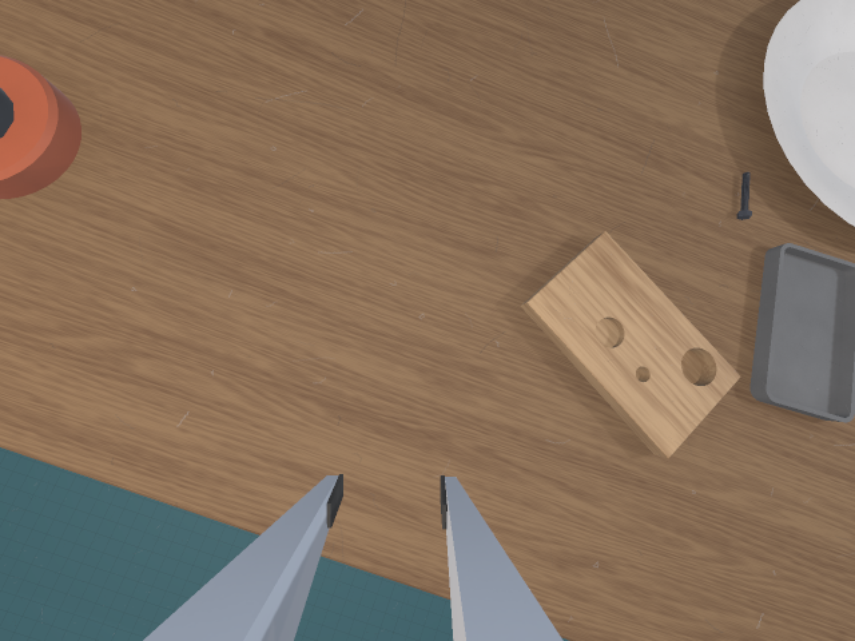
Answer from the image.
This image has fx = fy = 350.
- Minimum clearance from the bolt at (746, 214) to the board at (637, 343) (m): 0.101 metres
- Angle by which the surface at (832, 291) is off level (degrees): 0 deg
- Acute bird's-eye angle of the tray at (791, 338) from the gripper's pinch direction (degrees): 75 deg
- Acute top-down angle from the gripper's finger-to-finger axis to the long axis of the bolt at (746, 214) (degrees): 80 deg
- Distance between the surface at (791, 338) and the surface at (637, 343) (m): 0.131 metres
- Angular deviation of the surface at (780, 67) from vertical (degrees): 73 deg
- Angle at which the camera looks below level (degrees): 80 deg
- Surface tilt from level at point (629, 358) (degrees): 0 deg
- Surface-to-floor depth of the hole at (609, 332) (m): 0.006 metres
